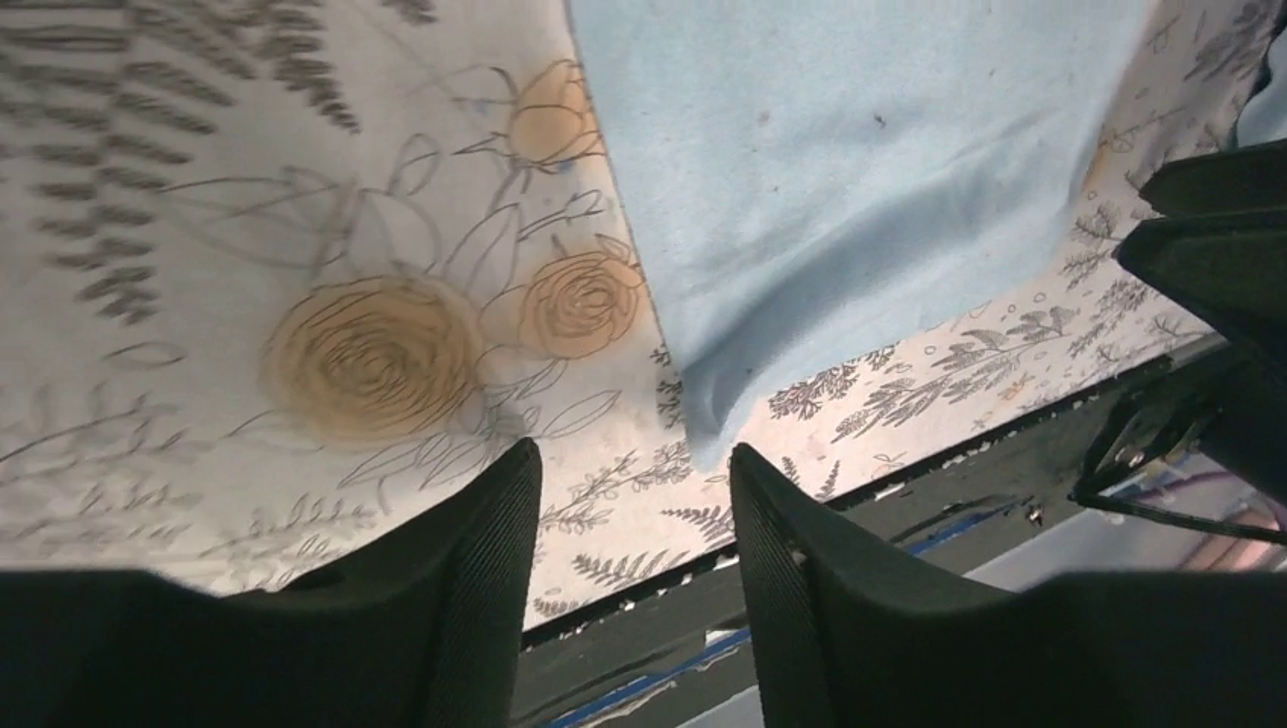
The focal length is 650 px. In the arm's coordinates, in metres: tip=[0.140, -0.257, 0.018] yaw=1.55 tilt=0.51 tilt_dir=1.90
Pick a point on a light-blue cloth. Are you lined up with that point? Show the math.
Light-blue cloth: at (850, 140)
Where the gripper would land: (608, 411)
Gap right in the picture ≈ 0.060 m
Gap up in the picture ≈ 0.057 m
Picture right, in the arm's axes = (cos(yaw), sin(yaw)) = (cos(1.55), sin(1.55)) = (0.021, 1.000)
Picture up, in the arm's axes = (-sin(yaw), cos(yaw)) = (-1.000, 0.021)
Move = gap right · picture right + gap up · picture up = 0.060 · (0.021, 1.000) + 0.057 · (-1.000, 0.021) = (-0.056, 0.061) m
Target = tip + move = (0.140, -0.257) + (-0.056, 0.061) = (0.084, -0.196) m
Length of the move = √((-0.056)² + 0.061²) = 0.083 m
Lined up (within 0.02 m)? 0.083 ≥ 0.02, so no
